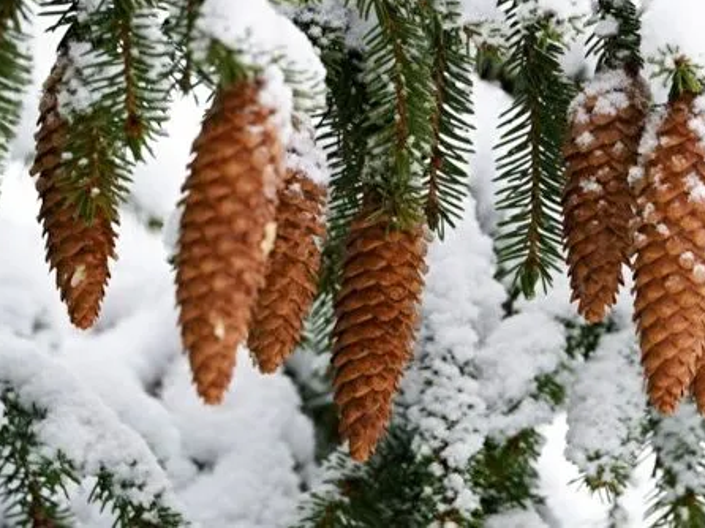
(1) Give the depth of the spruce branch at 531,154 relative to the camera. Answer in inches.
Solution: Estimated at 34.6 in.
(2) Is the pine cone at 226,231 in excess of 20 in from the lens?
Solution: yes
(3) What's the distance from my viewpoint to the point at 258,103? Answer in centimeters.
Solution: The point at 258,103 sits about 66.4 cm away.
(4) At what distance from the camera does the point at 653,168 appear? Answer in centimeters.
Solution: I'd say 77.5 cm.
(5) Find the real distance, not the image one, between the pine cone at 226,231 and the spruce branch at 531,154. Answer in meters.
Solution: ~0.257 m
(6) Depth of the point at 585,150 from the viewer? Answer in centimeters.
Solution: Somewhere near 80.7 cm.
